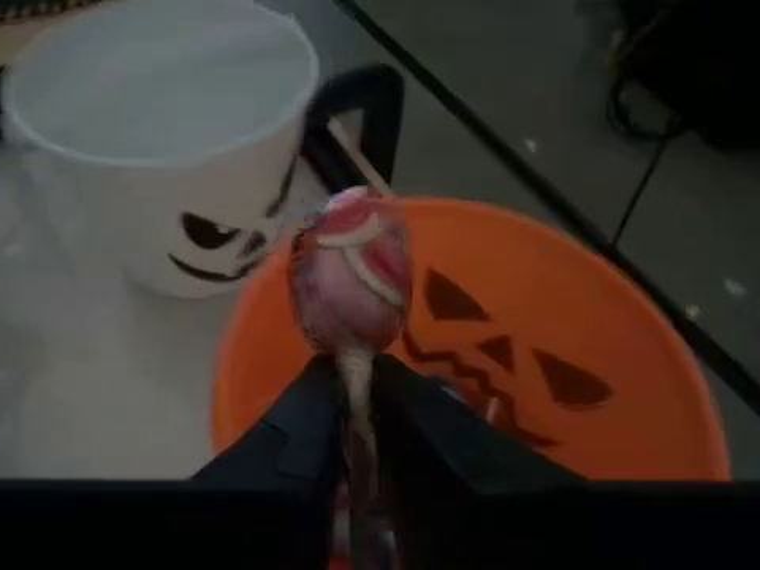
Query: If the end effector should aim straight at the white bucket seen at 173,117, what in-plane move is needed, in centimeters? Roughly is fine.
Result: Move the gripper 9 centimetres to the left and 4 centimetres up.
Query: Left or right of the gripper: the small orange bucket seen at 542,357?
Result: The answer is right.
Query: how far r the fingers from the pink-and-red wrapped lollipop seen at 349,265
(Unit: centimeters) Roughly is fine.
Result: About 3 centimetres from the pink-and-red wrapped lollipop seen at 349,265.
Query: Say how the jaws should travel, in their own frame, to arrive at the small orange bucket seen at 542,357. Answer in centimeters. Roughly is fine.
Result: In gripper coordinates, the offset from the fingertips to the small orange bucket seen at 542,357 is 8 centimetres to the right, 4 centimetres down and 9 centimetres forward.
